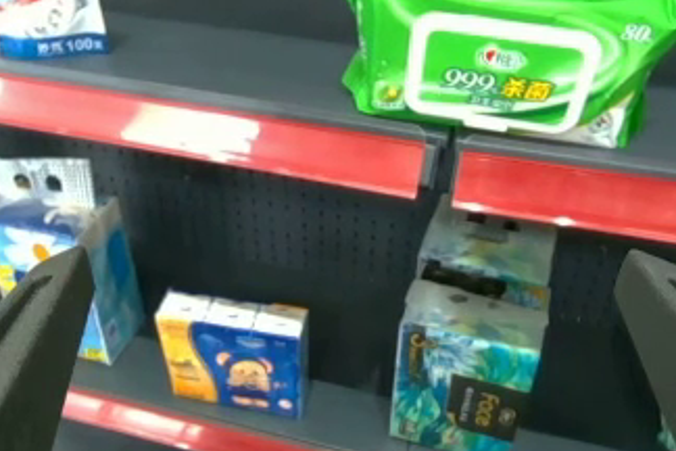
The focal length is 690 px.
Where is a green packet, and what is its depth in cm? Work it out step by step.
Position in the image: (514, 42)
Edges: (360, 28), (659, 57)
Span in the image = √((659 - 360)² + (57 - 28)²) = 300 px
Real span ≈ 18.6 cm
Distance from the camera = focal length · real span / span in the image = 690 · 18.6 / 300 = 42.8 cm
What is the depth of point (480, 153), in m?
0.47
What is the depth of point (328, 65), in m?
0.55
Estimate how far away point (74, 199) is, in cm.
73.4
